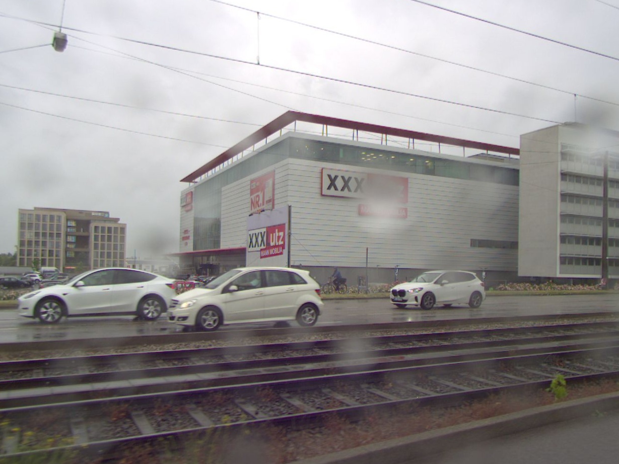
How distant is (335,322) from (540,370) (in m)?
5.06

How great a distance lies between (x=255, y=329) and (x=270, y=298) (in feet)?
4.96

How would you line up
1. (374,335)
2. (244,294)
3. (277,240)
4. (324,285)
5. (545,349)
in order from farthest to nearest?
(277,240) > (324,285) > (244,294) > (374,335) > (545,349)

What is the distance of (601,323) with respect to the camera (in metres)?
15.4

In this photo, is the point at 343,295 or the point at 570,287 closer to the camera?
the point at 343,295

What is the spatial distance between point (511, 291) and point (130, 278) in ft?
97.0

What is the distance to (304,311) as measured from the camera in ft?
44.0

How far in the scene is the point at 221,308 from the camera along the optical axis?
12201 millimetres

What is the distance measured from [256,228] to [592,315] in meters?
25.8

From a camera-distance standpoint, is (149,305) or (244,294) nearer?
(244,294)

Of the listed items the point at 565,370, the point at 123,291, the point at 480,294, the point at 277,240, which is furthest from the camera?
the point at 277,240

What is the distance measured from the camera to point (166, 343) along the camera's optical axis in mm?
10164

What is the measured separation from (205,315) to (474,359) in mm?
6325

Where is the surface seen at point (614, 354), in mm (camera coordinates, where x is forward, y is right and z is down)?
(10271, 6056, 2361)

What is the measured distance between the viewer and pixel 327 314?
13.7 meters

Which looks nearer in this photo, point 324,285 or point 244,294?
point 244,294

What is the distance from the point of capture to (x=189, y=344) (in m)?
10.0

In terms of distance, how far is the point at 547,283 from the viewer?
47090mm

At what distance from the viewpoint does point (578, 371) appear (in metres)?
8.45

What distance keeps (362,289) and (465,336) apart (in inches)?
762

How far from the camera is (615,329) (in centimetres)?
1343

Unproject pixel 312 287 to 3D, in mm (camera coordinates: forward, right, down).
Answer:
(13540, 52, 1463)

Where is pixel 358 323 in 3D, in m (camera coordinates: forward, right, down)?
(12.92, 1.25, 2.29)
